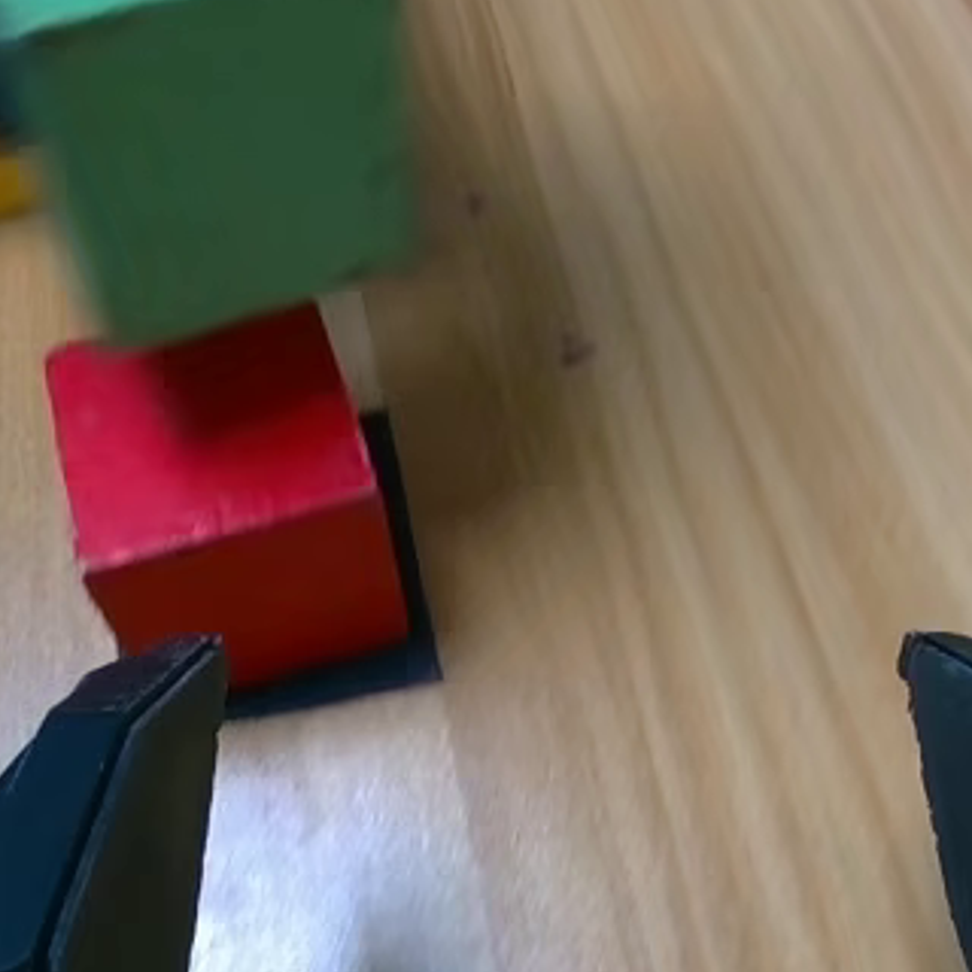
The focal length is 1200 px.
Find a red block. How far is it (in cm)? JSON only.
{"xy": [223, 493], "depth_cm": 15.4}
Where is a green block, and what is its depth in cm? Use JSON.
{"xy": [195, 53], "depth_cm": 11.6}
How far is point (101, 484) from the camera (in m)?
0.16
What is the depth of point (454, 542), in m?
0.19
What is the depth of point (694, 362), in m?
0.21
